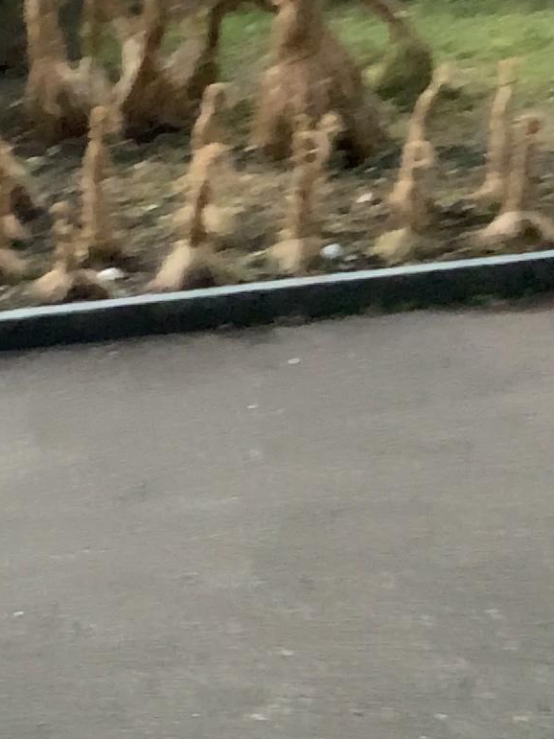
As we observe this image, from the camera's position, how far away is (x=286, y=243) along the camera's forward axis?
455cm

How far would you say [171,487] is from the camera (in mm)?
3233

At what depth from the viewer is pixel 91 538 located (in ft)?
9.91

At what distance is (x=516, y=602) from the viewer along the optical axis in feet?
9.35

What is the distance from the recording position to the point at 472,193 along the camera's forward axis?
191 inches

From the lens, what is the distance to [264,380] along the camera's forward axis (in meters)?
3.78

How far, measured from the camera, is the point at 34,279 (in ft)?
13.9

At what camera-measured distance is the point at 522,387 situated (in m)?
3.76

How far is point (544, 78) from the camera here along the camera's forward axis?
16.4 feet
